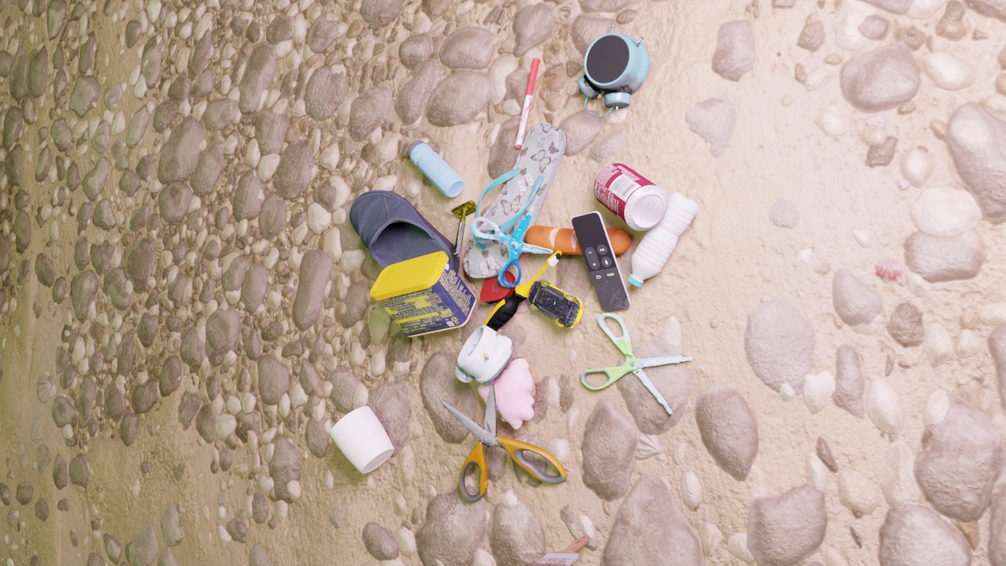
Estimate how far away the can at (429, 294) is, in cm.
115.6
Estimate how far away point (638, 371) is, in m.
0.997
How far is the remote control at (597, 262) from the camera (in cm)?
101.2
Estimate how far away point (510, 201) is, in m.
1.078
